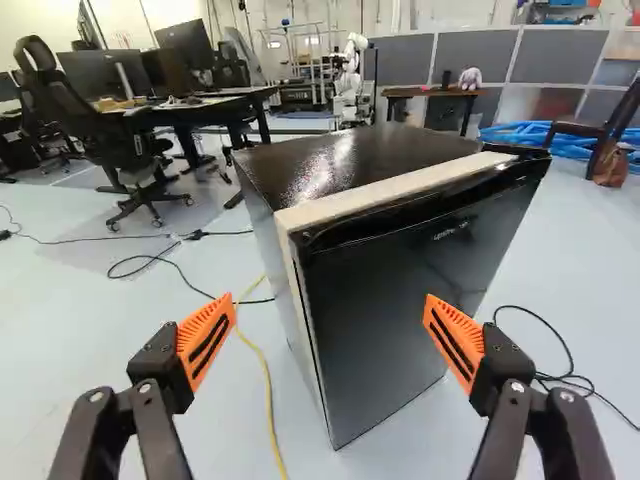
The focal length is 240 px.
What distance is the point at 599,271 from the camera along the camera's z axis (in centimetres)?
126.4

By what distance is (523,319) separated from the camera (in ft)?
3.490

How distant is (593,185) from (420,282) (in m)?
2.810

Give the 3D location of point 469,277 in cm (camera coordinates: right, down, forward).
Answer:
(27.8, 5.3, 47.5)

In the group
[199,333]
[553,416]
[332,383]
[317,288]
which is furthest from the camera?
[332,383]

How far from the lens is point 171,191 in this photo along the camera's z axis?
2396mm

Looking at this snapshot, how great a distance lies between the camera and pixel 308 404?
81.8cm

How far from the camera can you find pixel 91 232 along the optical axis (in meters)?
1.840

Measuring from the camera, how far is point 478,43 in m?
2.533

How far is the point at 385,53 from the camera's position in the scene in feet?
8.936

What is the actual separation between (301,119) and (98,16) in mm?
4182

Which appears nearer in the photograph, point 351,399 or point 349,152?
point 349,152

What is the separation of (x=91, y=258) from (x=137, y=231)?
0.339 meters

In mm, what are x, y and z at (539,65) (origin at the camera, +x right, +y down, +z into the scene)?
(2304, -2045, 2522)

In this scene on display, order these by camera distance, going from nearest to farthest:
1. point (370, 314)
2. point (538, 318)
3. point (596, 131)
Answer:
point (370, 314) → point (538, 318) → point (596, 131)

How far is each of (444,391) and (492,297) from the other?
588 millimetres

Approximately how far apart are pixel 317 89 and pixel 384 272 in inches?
238.28

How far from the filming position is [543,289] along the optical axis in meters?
1.193

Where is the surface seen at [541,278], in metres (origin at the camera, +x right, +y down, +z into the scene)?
(1.122, 0.147, 1.251)

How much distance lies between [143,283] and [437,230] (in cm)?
159.7

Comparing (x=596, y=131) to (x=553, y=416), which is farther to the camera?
(x=596, y=131)

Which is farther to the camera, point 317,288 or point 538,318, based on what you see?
point 538,318

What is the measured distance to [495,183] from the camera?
360mm
